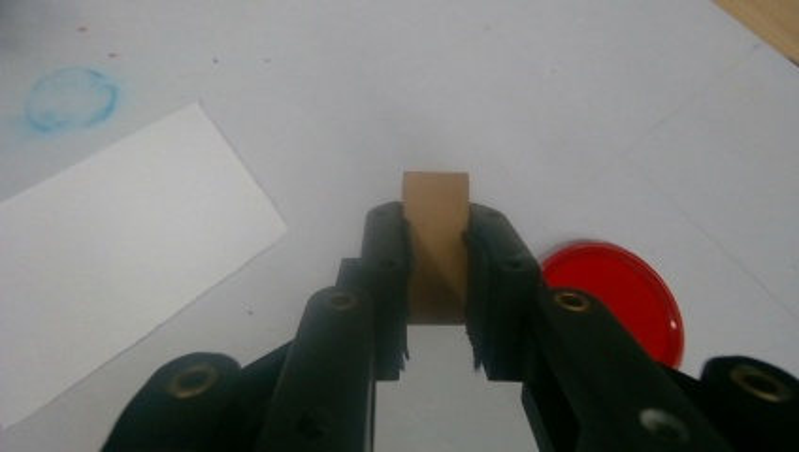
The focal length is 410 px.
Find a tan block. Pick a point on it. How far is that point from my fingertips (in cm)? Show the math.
Where the fingertips would meet: pixel (431, 249), depth ≈ 11.2 cm
Tan block: pixel (434, 234), depth ≈ 10.1 cm
Forward = object depth - fingertip depth = 10.1 - 11.2 = -1.1 cm
Right of the fingertips ≈ 0.0 cm
Down from the fingertips ≈ -0.4 cm
Distance = √(forward² + right² + down²) = √((-1.1)² + 0.0² + (-0.4)²) = 1.2 cm
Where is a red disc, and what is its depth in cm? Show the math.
Position in the image: (615, 290)
Opposite edges: (560, 247), (683, 334)
Size in pixels = √((683 - 560)² + (334 - 247)²) = 151 px
Physical size ≈ 6.8 cm
Depth = focal length · physical size / size in pixels = 410 · 6.8 / 151 = 18.5 cm
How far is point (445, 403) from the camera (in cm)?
18.8
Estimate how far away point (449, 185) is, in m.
0.103
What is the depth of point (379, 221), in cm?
10.0
